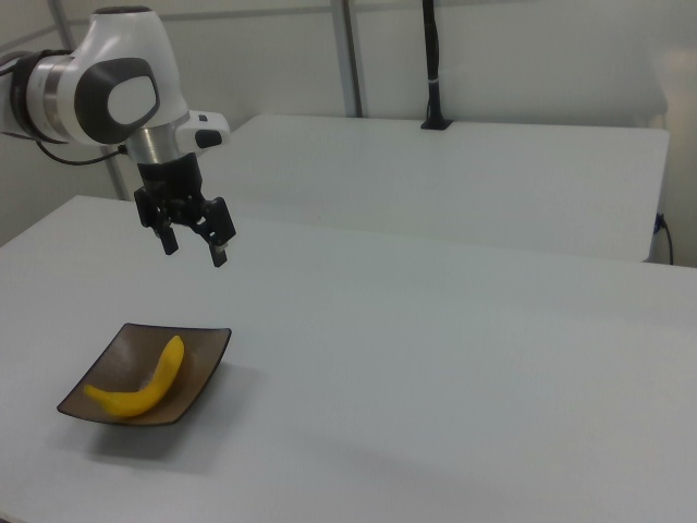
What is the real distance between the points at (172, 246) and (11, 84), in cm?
32.1
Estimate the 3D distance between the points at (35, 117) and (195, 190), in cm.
21.5
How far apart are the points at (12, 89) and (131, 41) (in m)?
0.139
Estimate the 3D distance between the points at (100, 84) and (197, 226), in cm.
24.6
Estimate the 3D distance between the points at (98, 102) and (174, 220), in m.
0.245
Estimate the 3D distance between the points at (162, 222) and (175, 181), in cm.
9.4
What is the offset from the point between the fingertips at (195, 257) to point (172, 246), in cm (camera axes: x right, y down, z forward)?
-3.7, -1.6, 1.6
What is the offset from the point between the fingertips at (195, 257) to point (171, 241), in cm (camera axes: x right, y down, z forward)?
-3.8, -2.4, 1.2
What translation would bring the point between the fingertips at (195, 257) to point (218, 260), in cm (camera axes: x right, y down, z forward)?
4.0, 0.5, -3.3
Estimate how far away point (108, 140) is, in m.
0.727
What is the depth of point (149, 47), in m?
0.758
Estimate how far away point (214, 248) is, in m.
0.910
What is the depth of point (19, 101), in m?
0.724
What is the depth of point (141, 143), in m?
0.811
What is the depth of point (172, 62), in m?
0.794
